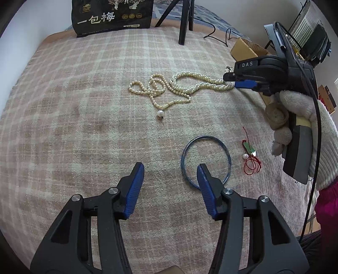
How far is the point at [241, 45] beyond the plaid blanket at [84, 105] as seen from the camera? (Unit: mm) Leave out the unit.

91

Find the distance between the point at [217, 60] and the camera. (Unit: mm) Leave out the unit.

260

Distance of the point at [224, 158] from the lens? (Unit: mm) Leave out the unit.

159

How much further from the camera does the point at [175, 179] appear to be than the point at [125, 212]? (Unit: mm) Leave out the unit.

76

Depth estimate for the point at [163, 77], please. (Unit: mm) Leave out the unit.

198

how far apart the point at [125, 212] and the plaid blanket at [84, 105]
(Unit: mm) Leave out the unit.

155

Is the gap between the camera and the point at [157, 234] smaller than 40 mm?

no

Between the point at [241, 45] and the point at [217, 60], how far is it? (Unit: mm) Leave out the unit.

94

